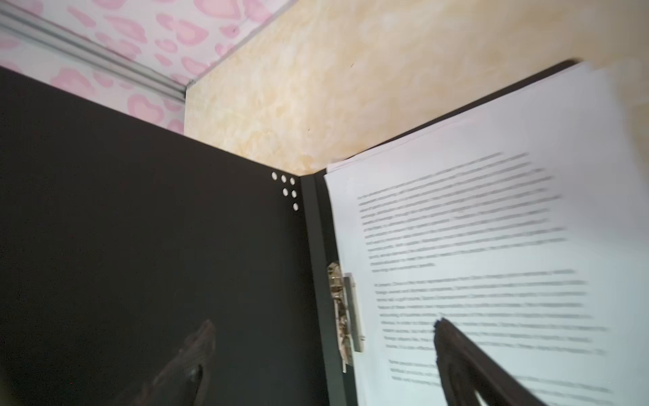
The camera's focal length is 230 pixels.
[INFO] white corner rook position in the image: Not in frame.
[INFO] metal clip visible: True.
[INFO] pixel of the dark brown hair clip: Dark brown hair clip not found.
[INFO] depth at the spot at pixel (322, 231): 27.1cm.
